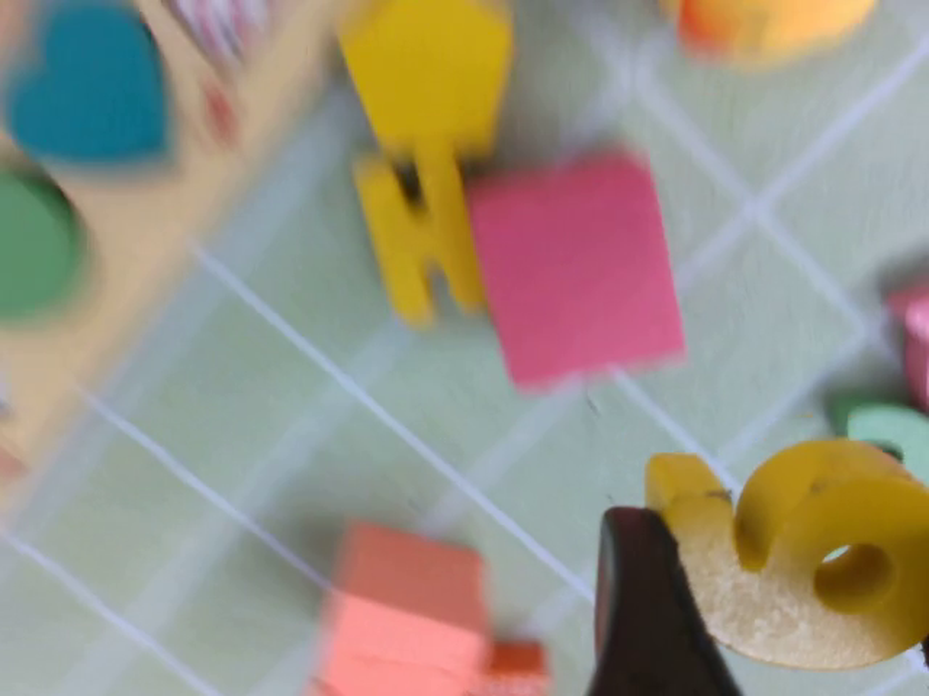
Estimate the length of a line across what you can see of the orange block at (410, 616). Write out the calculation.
Actual span ≈ 3.6 cm
Edge pixels: (329, 606), (487, 627)
Span in pixels = √((487 - 329)² + (627 - 606)²) = 159 px
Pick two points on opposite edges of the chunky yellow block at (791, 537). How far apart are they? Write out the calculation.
Actual span ≈ 2.8 cm
Edge pixels: (784, 451), (803, 667)
Span in pixels = √((803 - 784)² + (667 - 451)²) = 217 px
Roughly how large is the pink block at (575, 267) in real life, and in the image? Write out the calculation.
Actual span ≈ 4.1 cm
Edge pixels: (556, 169), (596, 369)
Span in pixels = √((596 - 556)² + (369 - 169)²) = 204 px
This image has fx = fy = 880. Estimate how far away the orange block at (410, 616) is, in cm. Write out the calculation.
Distance = focal length · actual span / span in pixels = 880 · 3.6 / 159 = 19.9 cm
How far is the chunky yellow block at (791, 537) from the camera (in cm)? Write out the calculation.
Distance = focal length · actual span / span in pixels = 880 · 2.8 / 217 = 11.4 cm
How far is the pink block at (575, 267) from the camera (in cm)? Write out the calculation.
Distance = focal length · actual span / span in pixels = 880 · 4.1 / 204 = 17.7 cm
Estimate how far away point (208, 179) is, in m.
0.203
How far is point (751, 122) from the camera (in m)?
0.195
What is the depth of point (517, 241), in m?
0.172
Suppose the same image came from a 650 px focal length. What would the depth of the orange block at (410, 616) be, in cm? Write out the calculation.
Distance = focal length · actual span / span in pixels = 650 · 3.6 / 159 = 14.7 cm
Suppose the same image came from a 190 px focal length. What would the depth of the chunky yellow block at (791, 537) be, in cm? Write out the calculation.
Distance = focal length · actual span / span in pixels = 190 · 2.8 / 217 = 2.5 cm
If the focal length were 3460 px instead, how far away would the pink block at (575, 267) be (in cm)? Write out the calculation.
Distance = focal length · actual span / span in pixels = 3460 · 4.1 / 204 = 69.5 cm
